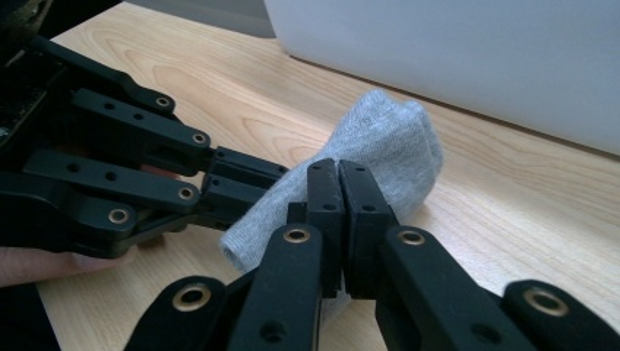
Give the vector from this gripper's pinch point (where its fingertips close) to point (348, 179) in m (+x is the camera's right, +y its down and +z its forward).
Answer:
(0.001, -0.006, -0.029)

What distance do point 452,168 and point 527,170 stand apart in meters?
0.03

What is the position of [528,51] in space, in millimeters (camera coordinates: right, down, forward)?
(89, -50, 128)

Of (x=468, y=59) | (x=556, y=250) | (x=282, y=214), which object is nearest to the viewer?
(x=282, y=214)

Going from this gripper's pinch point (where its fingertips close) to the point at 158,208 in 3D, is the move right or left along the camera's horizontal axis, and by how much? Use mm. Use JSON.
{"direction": "left", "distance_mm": 60}

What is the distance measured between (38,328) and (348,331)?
19.6 centimetres

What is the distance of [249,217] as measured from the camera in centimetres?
9.4

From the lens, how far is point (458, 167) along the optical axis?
153 mm

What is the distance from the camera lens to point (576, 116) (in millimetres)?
134

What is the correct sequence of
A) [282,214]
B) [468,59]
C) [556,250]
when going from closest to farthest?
1. [282,214]
2. [556,250]
3. [468,59]

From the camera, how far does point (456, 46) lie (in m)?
0.15

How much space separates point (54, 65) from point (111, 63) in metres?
0.21

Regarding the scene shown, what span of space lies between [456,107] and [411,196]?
10.1 cm

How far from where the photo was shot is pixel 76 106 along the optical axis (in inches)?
4.41

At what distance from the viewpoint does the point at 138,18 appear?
353 mm

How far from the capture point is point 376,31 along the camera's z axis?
0.17 metres

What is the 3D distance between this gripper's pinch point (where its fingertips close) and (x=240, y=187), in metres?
0.04

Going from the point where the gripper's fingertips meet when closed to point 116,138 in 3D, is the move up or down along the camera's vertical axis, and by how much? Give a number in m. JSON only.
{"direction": "up", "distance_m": 0.021}

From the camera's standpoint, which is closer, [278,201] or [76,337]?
[278,201]

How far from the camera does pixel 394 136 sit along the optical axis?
93 mm

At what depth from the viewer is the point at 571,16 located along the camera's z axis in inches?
4.33

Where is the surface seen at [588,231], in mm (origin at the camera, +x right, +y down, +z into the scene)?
(109, 22, 123)

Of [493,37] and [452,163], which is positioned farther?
[452,163]

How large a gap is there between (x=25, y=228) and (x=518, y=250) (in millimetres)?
169

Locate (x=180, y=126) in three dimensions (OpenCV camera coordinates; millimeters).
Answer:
(-53, -20, 130)

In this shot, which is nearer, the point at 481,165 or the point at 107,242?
the point at 107,242

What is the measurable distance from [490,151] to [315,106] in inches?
4.02
